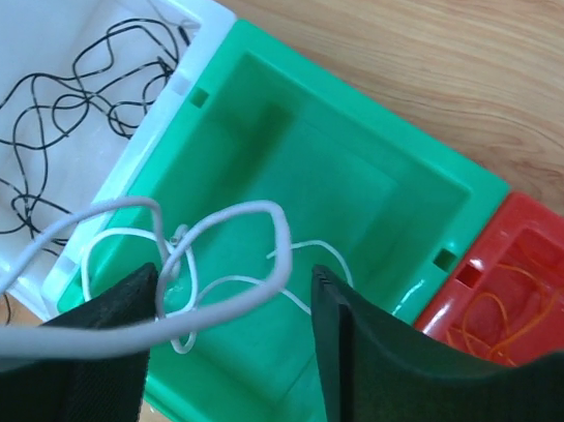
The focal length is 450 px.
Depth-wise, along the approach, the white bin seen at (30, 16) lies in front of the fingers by 14.1 centimeters.
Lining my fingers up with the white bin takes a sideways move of 10.8 centimeters left.
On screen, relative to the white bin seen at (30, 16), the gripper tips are lower.
